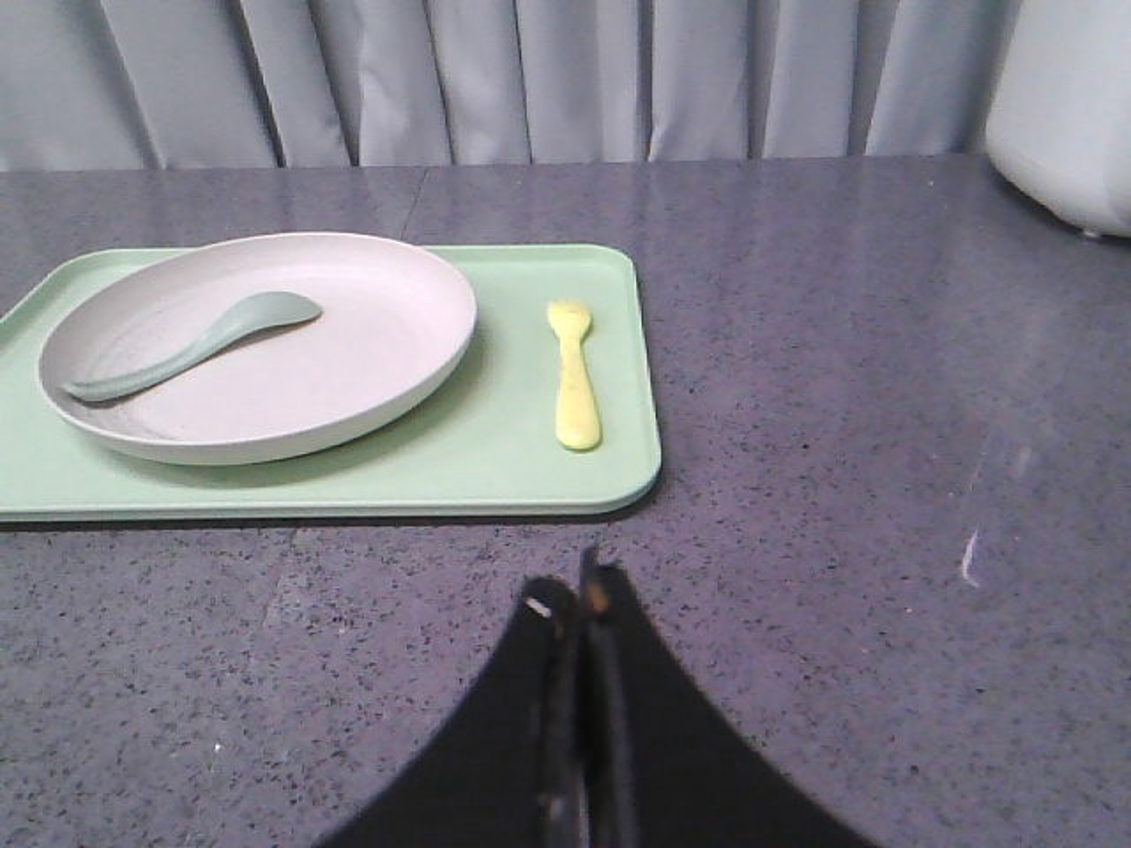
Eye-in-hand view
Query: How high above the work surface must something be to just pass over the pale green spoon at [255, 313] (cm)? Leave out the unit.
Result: 2.5
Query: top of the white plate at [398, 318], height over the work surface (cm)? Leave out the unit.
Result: 3.5
